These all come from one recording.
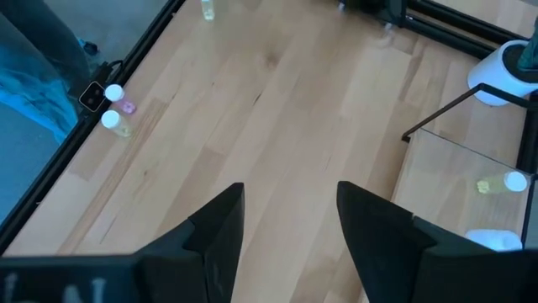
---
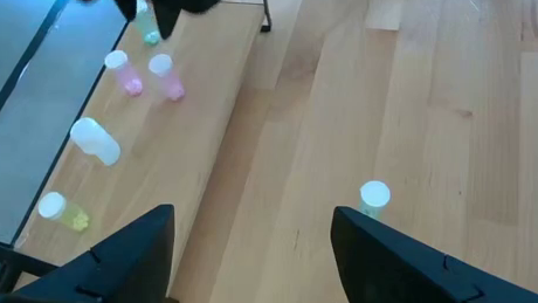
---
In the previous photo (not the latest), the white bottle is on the left.
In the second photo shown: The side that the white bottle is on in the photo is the left.
